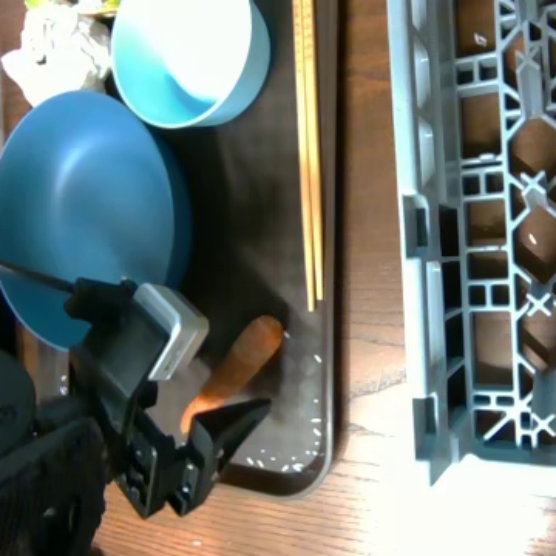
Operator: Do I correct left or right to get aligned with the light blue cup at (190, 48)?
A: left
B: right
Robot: A: left
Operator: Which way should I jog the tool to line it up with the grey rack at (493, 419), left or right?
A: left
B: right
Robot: B: right
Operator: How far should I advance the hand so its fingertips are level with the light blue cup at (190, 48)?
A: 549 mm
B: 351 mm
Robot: B: 351 mm
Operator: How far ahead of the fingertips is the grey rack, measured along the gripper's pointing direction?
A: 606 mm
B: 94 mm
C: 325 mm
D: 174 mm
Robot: D: 174 mm
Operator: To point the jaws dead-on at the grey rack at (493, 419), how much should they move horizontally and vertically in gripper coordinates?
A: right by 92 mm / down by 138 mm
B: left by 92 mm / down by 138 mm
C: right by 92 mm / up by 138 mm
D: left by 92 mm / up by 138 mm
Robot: A: right by 92 mm / down by 138 mm
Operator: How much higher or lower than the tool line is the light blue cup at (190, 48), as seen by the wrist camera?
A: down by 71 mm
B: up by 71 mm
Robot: B: up by 71 mm
